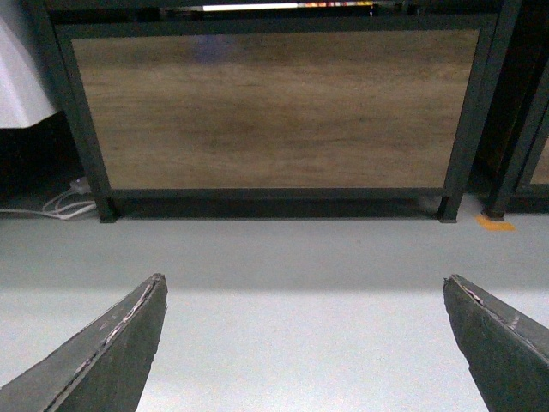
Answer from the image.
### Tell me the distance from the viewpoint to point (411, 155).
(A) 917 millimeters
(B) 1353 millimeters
A

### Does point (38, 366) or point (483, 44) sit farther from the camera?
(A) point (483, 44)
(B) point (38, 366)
A

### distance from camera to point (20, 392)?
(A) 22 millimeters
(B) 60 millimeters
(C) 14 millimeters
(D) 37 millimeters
B

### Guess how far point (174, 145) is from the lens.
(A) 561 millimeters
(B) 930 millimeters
B

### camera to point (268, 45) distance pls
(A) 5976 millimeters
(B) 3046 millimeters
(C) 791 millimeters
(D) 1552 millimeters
C

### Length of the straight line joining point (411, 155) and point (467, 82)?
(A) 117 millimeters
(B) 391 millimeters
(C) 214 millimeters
C

